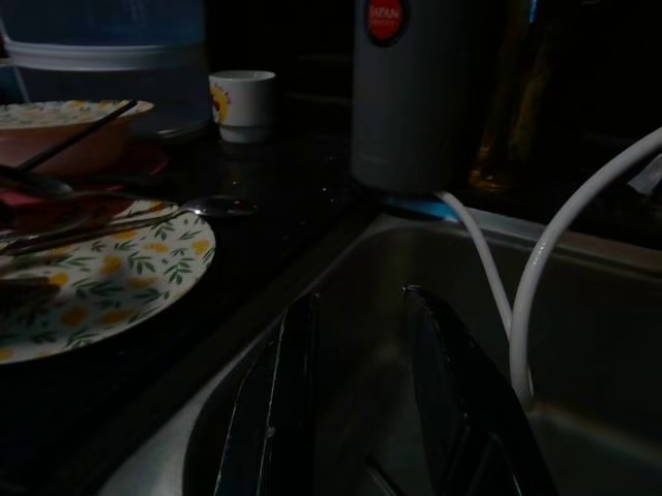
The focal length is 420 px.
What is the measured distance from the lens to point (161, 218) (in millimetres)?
349

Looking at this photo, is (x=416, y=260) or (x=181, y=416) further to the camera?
(x=416, y=260)

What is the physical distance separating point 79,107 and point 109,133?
0.110m

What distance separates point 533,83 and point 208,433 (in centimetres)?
39.3

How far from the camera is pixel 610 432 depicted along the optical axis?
373mm

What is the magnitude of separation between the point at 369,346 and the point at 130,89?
40.5cm

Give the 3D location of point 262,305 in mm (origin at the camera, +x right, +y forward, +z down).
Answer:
(-47, 299, 48)

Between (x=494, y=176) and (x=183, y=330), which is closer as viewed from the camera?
(x=183, y=330)

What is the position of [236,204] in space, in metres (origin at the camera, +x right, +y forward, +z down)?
(-0.084, 0.382, -0.032)

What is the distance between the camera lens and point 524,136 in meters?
0.411

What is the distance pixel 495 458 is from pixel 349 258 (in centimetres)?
33.7

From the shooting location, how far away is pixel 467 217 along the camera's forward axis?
0.395 metres

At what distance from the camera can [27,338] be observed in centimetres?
22.8

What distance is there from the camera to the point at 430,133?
15.45 inches

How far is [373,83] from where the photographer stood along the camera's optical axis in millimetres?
377

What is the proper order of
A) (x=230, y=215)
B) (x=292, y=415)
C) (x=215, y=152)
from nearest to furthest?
(x=292, y=415) → (x=230, y=215) → (x=215, y=152)

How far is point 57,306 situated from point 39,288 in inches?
1.05

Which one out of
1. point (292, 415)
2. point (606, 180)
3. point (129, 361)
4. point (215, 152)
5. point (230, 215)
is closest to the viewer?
point (292, 415)

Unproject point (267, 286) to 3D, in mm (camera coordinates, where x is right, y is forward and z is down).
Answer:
(-44, 305, 35)

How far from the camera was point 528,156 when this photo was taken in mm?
430

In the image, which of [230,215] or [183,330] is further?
[230,215]

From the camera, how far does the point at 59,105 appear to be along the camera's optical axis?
1.545 ft

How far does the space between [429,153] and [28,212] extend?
1.164 feet
